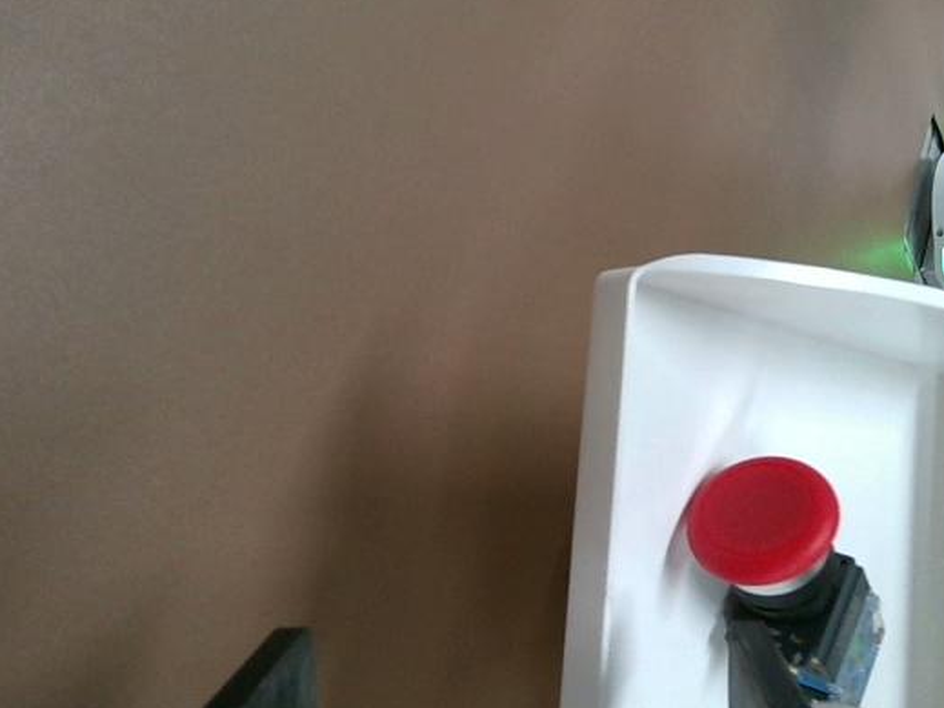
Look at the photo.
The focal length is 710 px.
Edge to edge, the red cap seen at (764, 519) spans 41 mm.
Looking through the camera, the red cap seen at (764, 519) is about 198 mm away.
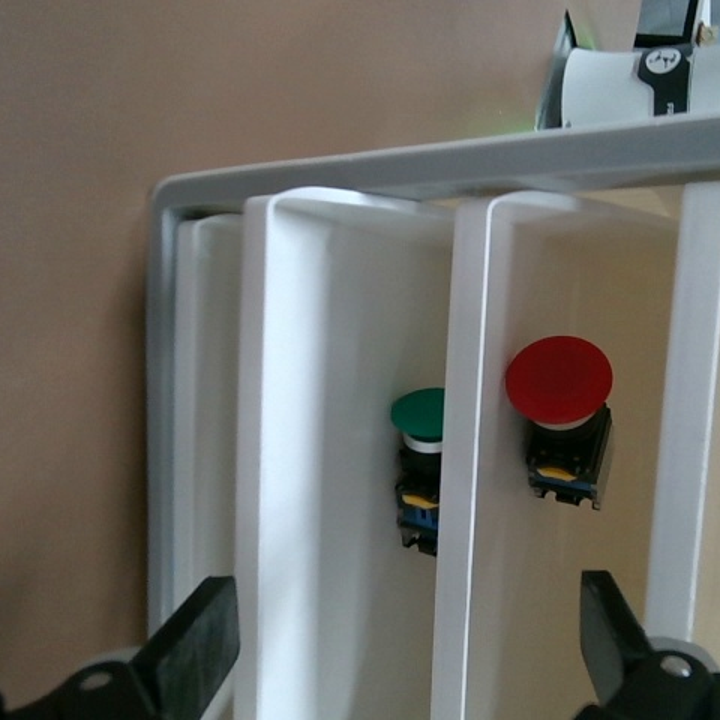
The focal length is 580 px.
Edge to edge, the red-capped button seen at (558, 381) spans 37 mm.
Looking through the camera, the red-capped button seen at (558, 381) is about 208 mm away.
